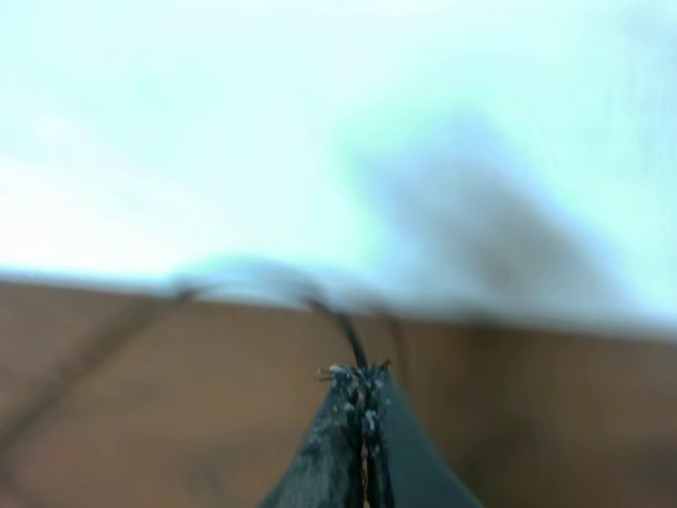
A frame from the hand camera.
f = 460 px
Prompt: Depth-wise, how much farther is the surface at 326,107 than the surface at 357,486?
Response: approx. 116 mm

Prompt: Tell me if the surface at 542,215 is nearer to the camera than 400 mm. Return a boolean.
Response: true

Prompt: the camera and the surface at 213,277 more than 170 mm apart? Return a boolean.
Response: true

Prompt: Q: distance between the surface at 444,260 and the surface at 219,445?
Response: approx. 152 mm

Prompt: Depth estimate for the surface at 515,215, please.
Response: approx. 204 mm

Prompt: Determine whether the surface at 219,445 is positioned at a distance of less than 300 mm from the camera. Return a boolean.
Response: true

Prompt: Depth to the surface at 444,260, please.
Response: approx. 234 mm

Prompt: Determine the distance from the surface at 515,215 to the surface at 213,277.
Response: approx. 171 mm

